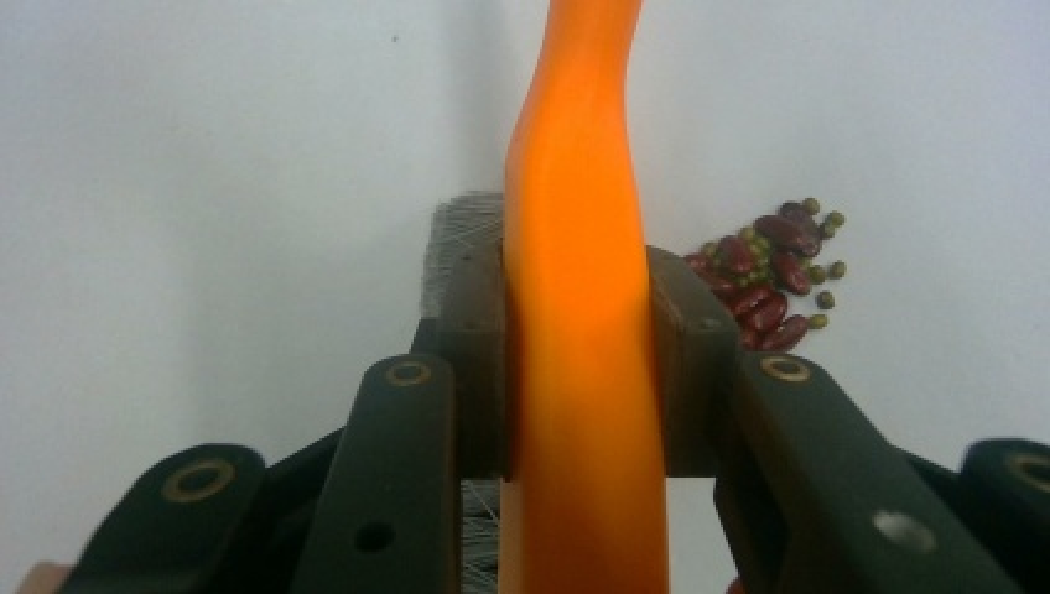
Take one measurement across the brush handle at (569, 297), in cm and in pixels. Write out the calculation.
Actual size ≈ 2.3 cm
Opposite edges: (508, 297), (650, 297)
Apparent size = 650 − 508 = 142 px
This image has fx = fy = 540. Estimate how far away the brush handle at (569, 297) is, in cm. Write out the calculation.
Distance from the camera = focal length × actual size / apparent size = 540 × 2.3 / 142 = 8.7 cm
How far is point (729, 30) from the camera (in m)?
0.176
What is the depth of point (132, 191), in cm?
15.0
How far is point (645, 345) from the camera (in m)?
0.085
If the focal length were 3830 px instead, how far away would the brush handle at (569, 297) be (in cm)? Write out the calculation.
Distance from the camera = focal length × actual size / apparent size = 3830 × 2.3 / 142 = 62.0 cm
